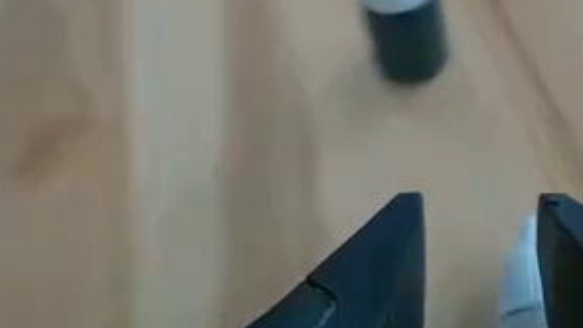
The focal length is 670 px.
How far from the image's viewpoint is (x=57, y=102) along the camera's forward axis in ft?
0.66

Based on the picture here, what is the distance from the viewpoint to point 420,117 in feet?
0.53

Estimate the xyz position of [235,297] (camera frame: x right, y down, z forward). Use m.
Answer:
(-0.011, 0.028, 0.150)

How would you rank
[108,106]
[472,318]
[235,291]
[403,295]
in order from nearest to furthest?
[403,295] → [472,318] → [235,291] → [108,106]

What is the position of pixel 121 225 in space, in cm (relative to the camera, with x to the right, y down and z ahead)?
(-3.8, 1.4, 17.1)

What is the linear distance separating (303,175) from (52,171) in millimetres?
67

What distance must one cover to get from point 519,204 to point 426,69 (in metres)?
0.04

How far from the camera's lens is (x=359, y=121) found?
0.17m

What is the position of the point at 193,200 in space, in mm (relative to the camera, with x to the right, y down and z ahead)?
(-22, 8, 168)

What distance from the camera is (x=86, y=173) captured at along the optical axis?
183mm

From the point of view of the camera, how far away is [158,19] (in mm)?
211

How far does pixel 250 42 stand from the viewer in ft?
0.64

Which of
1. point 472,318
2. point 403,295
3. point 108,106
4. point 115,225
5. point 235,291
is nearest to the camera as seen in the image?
point 403,295

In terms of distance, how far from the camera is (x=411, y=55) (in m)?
0.15

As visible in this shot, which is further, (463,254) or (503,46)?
(503,46)

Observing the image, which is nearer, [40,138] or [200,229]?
[200,229]

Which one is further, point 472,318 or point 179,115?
point 179,115

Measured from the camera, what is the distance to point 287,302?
2.86 inches

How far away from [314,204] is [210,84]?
0.05m

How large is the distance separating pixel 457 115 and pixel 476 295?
46mm

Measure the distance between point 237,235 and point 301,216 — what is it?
15 millimetres

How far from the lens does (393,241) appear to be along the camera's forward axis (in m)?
0.09

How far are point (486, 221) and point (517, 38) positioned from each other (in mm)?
54
